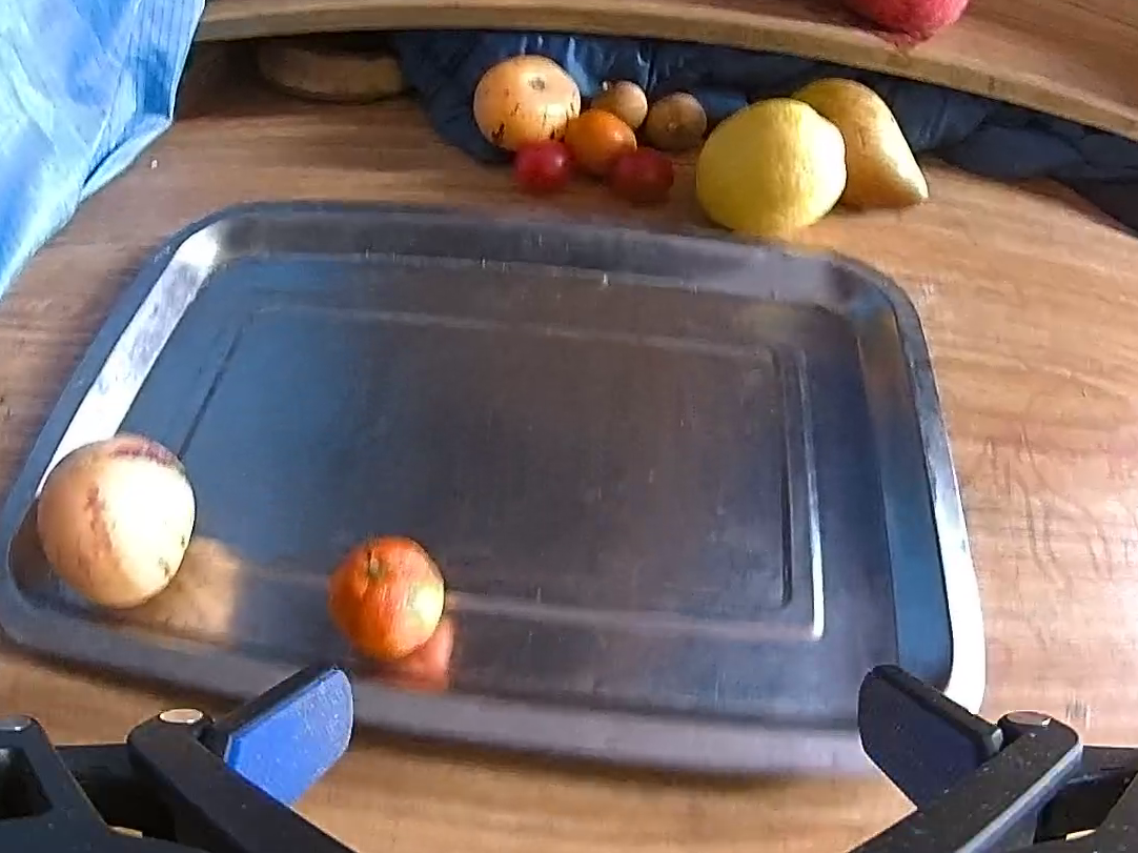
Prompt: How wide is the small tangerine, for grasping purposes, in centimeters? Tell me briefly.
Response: About 3.1 cm across.

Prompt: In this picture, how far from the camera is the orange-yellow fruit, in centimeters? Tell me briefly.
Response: Roughly 31.0 cm.

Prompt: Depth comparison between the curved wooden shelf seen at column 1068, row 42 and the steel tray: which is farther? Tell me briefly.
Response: The curved wooden shelf is further.

